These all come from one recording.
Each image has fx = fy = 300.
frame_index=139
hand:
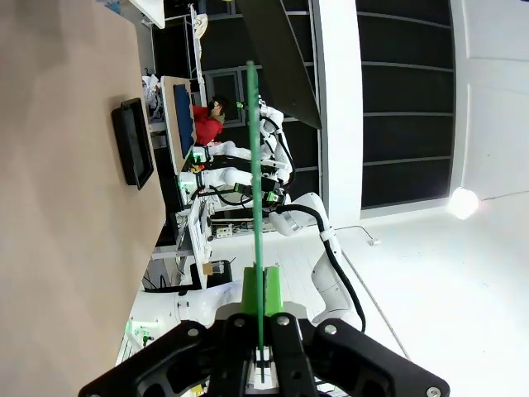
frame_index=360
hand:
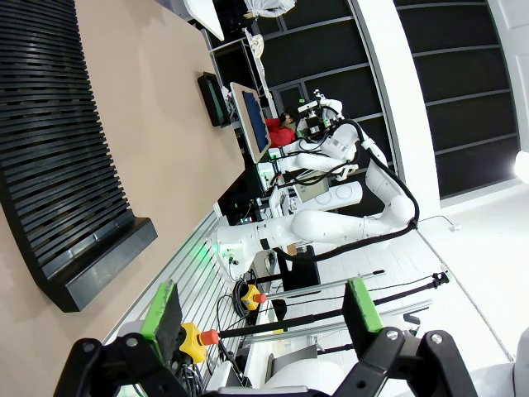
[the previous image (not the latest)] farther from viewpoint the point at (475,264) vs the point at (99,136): the point at (475,264)
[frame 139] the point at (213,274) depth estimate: 222 centimeters
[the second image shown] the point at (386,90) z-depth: 434 centimeters
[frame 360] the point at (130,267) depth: 38 centimeters
